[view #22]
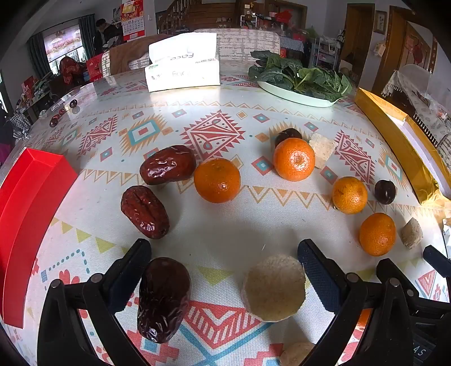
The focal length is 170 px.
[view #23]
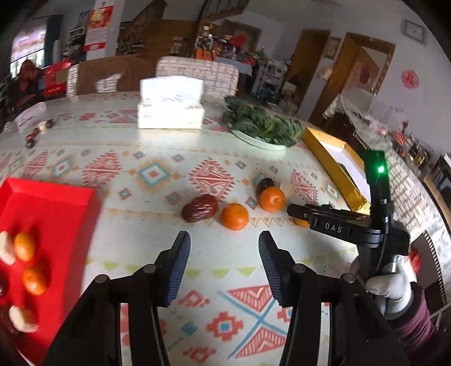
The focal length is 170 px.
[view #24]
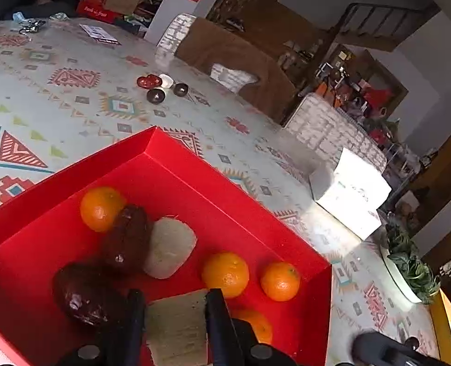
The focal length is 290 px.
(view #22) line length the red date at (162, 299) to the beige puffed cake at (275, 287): 5.6 centimeters.
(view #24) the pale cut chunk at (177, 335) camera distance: 10.0 centimeters.
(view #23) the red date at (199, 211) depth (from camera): 19.6 centimeters.
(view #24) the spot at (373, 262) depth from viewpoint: 46.8 centimeters.
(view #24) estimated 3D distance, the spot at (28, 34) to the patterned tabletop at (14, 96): 27.8 centimeters.
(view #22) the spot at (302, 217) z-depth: 12.7 centimeters.
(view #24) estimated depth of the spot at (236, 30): 344.1 centimeters.
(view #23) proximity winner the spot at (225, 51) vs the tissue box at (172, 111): The tissue box at (172, 111).
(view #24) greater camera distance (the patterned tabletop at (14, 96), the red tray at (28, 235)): The patterned tabletop.
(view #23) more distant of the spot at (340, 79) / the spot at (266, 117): The spot at (340, 79).
